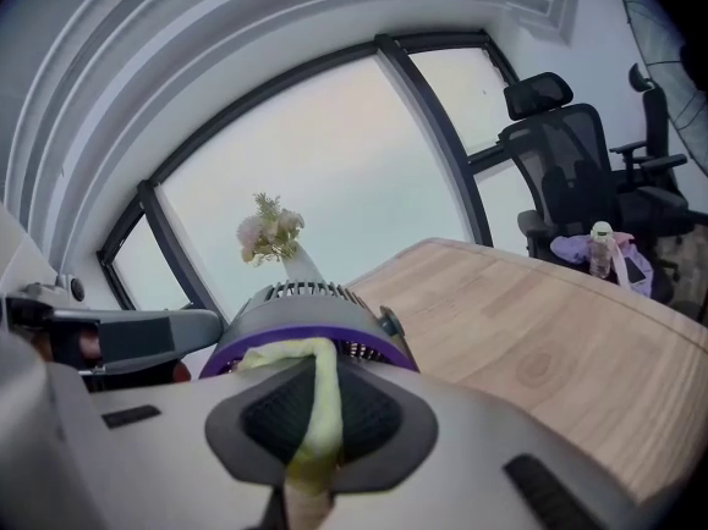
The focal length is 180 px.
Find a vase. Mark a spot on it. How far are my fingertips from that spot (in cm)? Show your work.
Where the fingertips would meet: at (317, 352), depth ≈ 10.7 cm
Vase: at (301, 269), depth ≈ 40.5 cm
Ahead = object depth - fingertip depth = 40.5 - 10.7 = 29.8 cm
Right of the fingertips ≈ -5.3 cm
Down from the fingertips ≈ -4.7 cm
Straight-line distance = sqrt(ahead^2 + right^2 + down^2) = sqrt(29.8^2 + (-5.3)^2 + (-4.7)^2) = 30.6 cm
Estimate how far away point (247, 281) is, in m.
1.06
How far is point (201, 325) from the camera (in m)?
0.10
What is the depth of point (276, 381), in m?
0.07
